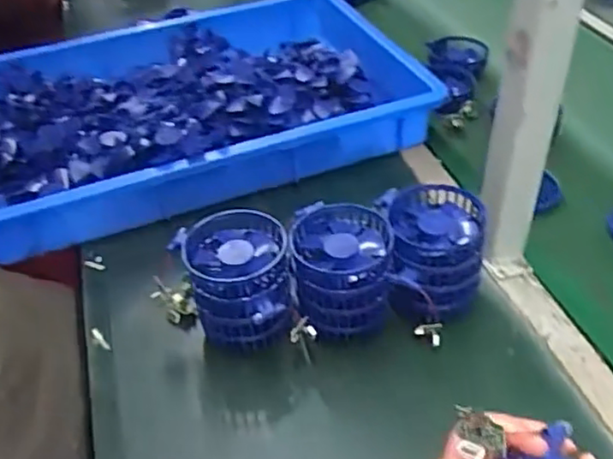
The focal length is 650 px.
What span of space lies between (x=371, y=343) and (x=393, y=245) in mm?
90

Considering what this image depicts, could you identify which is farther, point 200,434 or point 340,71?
point 340,71

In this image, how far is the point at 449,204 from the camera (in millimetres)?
607

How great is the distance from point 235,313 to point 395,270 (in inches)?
5.71

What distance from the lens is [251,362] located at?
1.983 ft

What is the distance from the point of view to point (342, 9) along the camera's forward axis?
2.995 ft

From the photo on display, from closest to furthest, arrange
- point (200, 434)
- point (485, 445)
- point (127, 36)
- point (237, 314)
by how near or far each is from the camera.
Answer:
point (485, 445), point (237, 314), point (200, 434), point (127, 36)

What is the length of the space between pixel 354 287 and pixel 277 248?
0.250 feet

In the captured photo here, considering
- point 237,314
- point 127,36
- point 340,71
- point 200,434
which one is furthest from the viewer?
point 127,36

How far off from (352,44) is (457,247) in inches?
15.30

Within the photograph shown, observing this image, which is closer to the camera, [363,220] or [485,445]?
[485,445]

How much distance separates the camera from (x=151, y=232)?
2.222 ft

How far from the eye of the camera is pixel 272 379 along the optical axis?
23.59 inches

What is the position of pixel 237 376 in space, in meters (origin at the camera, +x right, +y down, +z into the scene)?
(-0.065, 0.139, 0.614)

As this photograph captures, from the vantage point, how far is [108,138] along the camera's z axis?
0.758 metres

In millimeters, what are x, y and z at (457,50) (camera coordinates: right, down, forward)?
(224, -266, 963)

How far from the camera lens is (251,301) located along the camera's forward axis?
55.3 cm

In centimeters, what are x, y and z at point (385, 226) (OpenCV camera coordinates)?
(7.1, -0.3, 58.4)

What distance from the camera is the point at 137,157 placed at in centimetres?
69.5

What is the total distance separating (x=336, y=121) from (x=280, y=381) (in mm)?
304

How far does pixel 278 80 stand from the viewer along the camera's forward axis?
0.780 m

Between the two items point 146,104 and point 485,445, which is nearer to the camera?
point 485,445

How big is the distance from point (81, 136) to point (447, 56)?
20.99 inches
